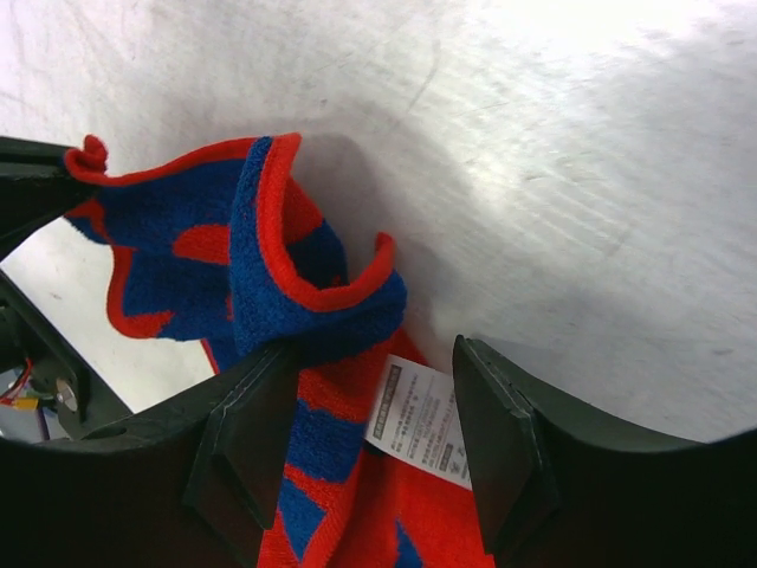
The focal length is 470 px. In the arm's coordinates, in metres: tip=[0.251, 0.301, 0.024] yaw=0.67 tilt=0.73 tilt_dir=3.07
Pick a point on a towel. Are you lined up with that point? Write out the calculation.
Towel: pixel (204, 284)
Going straight down, the gripper lands at: (366, 341)
Error right in the image ≈ -0.076 m
Error up in the image ≈ 0.002 m
Image right, in the arm's axes = (cos(yaw), sin(yaw)) = (cos(0.67), sin(0.67)) = (0.784, 0.621)
Image up, in the arm's axes = (-sin(yaw), cos(yaw)) = (-0.621, 0.784)
Move = error right × image right + error up × image up = -0.076 × (0.784, 0.621) + 0.002 × (-0.621, 0.784) = (-0.061, -0.046) m
Target = tip + move = (0.251, 0.301) + (-0.061, -0.046) = (0.190, 0.255) m
Length of the move = √((-0.061)² + (-0.046)²) = 0.076 m
Lined up (within 0.02 m)? 0.076 ≥ 0.02, so no
